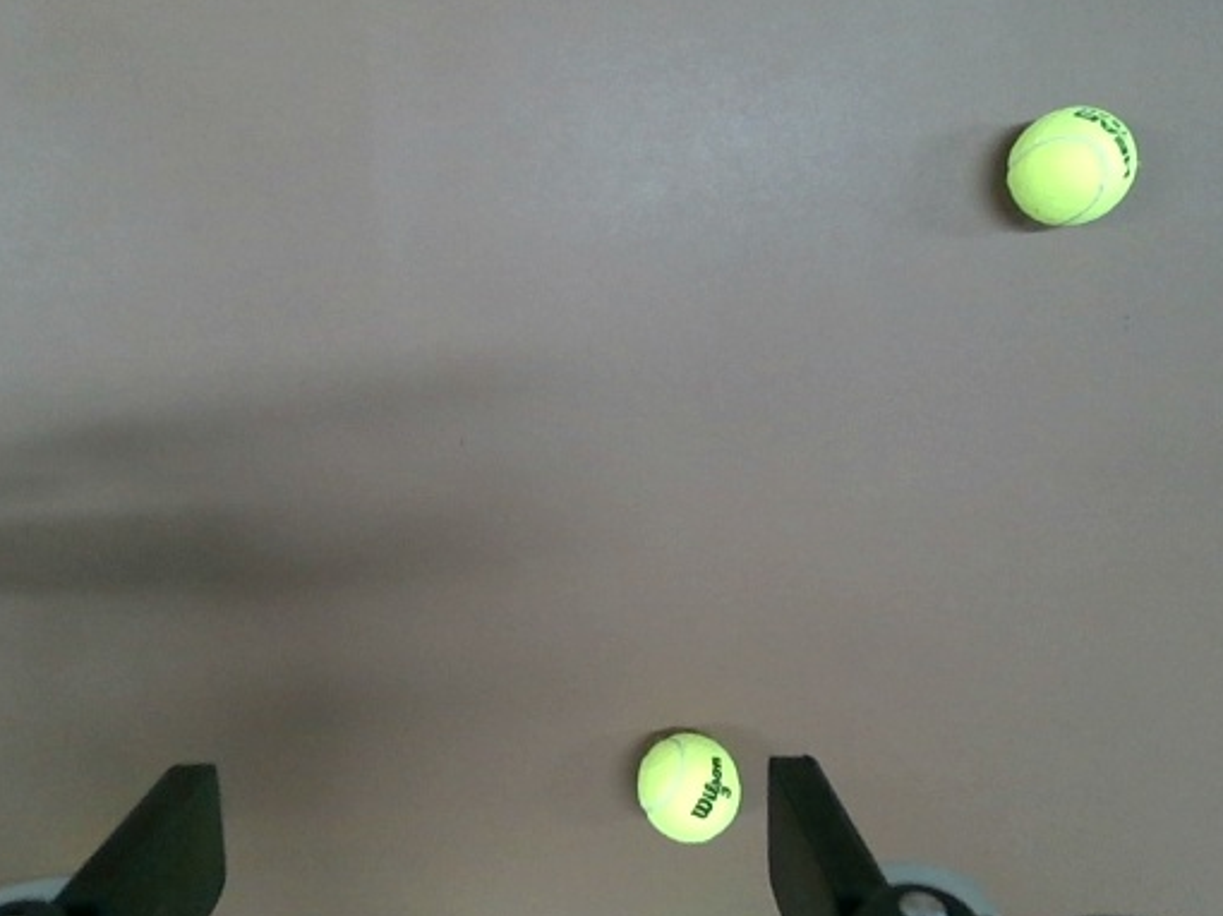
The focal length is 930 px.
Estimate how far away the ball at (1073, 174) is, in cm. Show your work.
Actual size ≈ 6.4 cm
Endpoints: (1073, 109), (1073, 224)
Apparent size = 224 − 109 = 115 px
Distance from the camera = focal length × actual size ÷ apparent size = 930 × 6.4 ÷ 115 = 51.8 cm
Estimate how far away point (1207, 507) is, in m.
0.613
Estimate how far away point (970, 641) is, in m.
0.634
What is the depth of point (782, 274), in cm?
57.9
